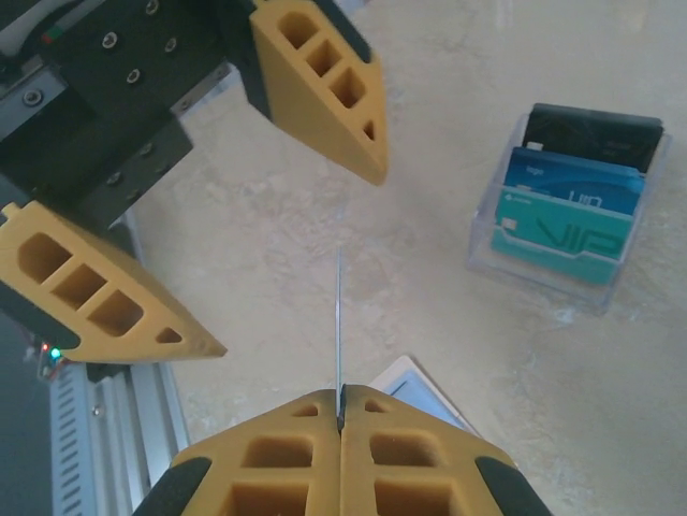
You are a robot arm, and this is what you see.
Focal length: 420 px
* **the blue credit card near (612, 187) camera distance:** 29.2 centimetres
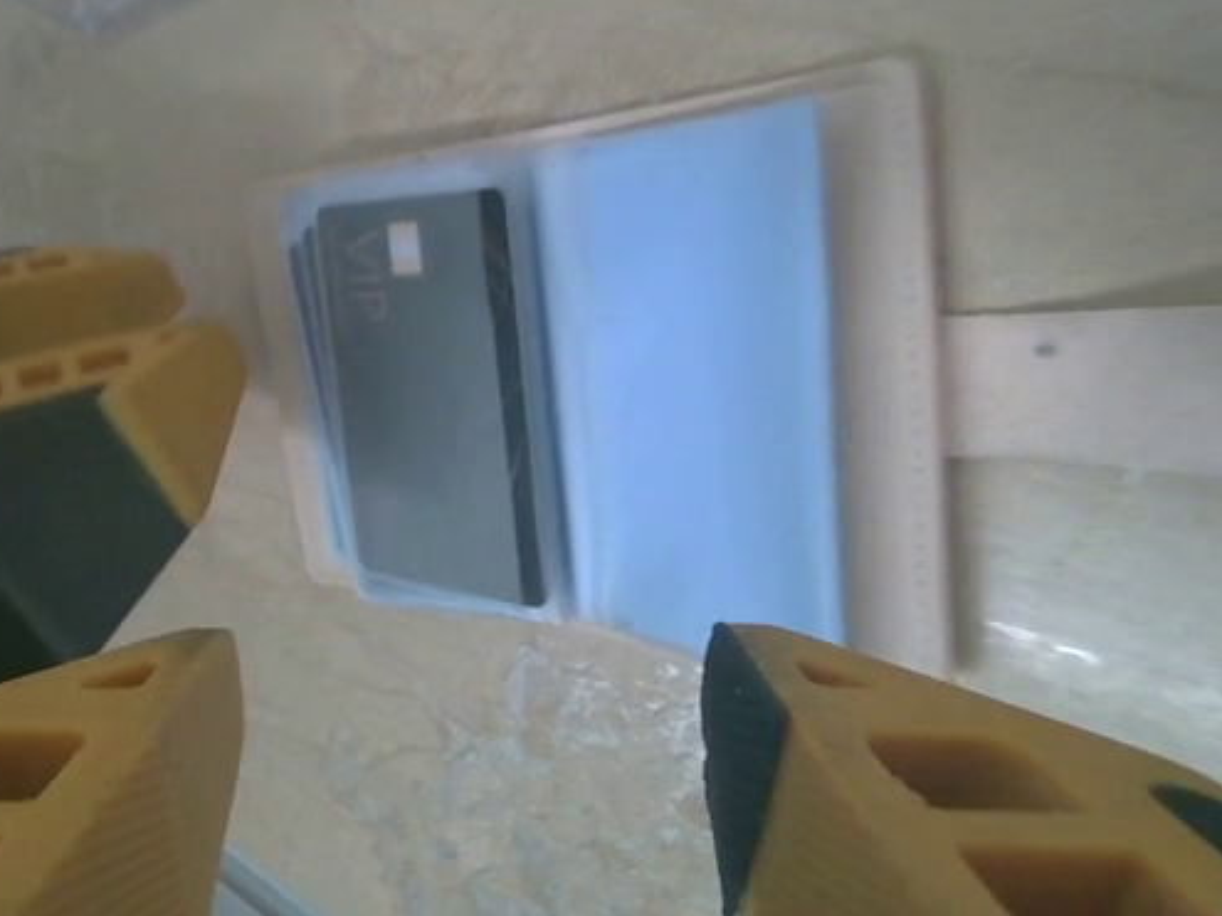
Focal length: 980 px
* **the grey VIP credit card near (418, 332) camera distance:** 21.2 centimetres
